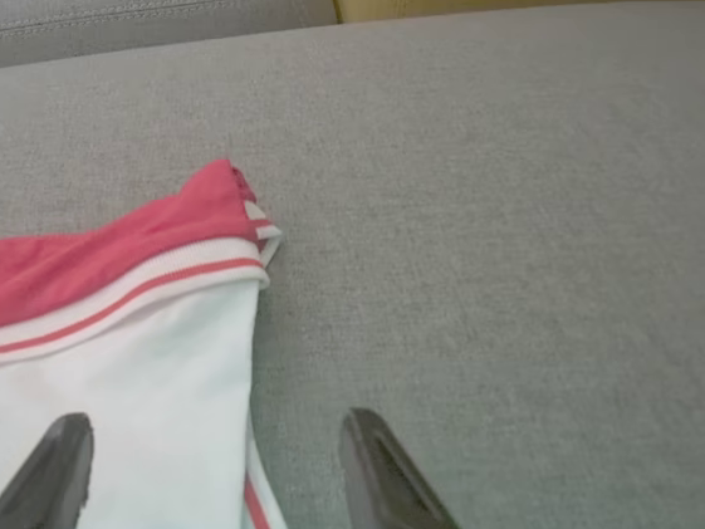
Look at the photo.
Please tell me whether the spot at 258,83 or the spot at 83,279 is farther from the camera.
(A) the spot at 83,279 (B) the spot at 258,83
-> (B)
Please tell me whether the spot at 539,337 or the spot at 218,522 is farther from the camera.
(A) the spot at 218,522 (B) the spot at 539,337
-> (B)
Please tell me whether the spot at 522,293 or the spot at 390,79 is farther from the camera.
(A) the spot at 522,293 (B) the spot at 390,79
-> (B)
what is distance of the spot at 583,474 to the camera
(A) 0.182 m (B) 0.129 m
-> (A)
